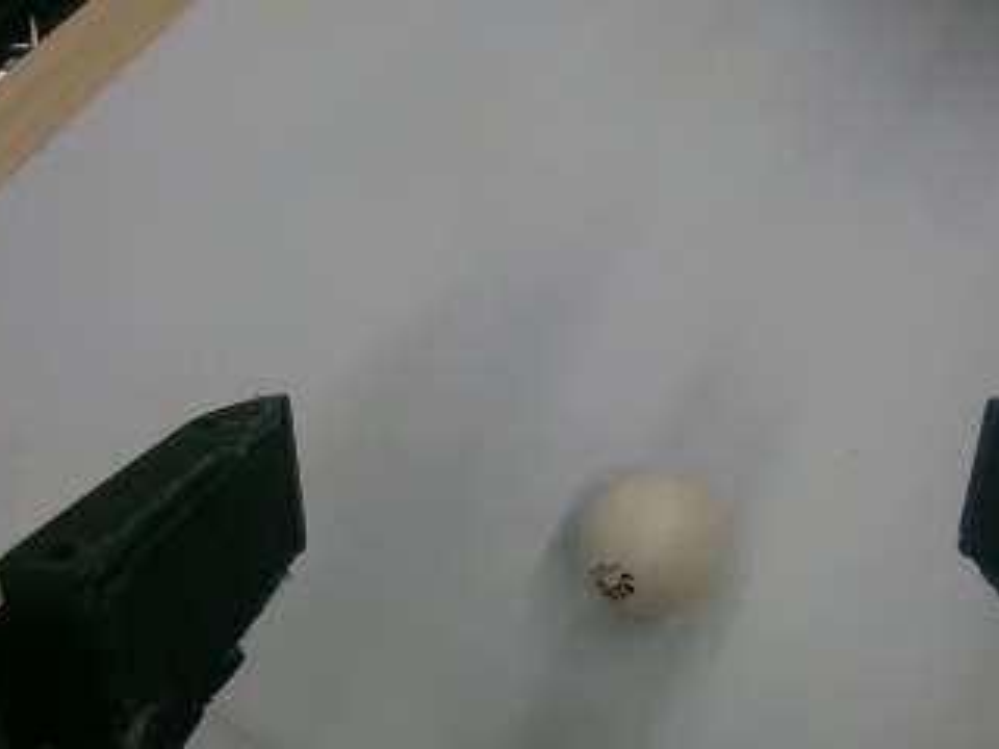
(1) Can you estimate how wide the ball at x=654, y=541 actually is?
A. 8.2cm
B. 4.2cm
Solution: B
